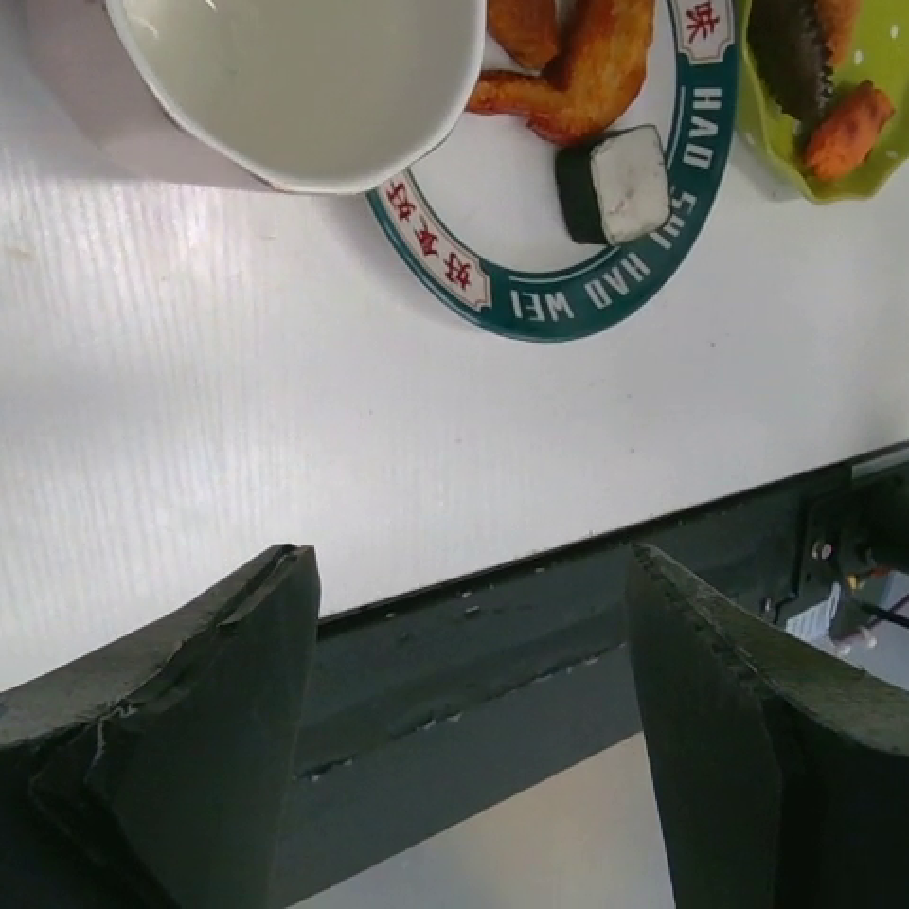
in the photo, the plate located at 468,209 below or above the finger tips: Above.
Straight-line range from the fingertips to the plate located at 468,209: 20.3 cm.
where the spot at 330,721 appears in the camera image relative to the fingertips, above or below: Below.
